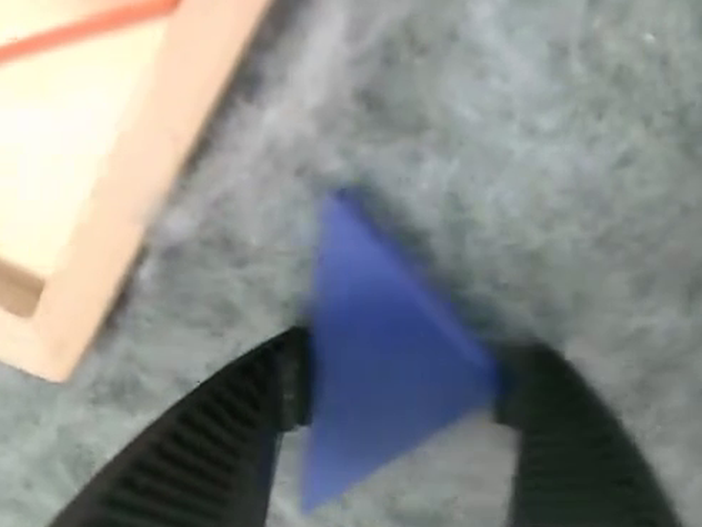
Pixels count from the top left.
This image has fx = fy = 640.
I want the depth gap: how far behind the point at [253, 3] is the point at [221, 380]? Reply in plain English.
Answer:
About 2.0 centimeters.
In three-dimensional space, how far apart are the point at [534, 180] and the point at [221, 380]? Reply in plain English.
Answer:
Looks like 6.1 centimeters.
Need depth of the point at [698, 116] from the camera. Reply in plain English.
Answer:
10.0 centimeters or so.
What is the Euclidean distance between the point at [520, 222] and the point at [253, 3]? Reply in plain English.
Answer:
Just about 5.5 centimeters.
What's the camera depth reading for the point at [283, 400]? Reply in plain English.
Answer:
Somewhere near 11.1 centimeters.
